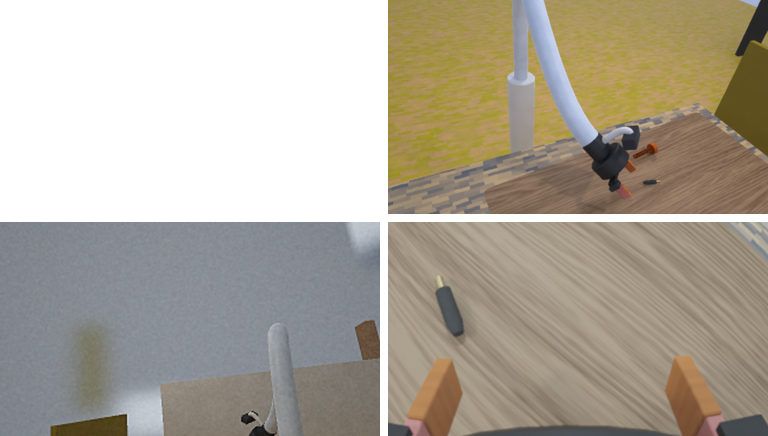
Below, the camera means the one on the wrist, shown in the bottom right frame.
Measure the gap from the fingertips to the plug.
82 millimetres
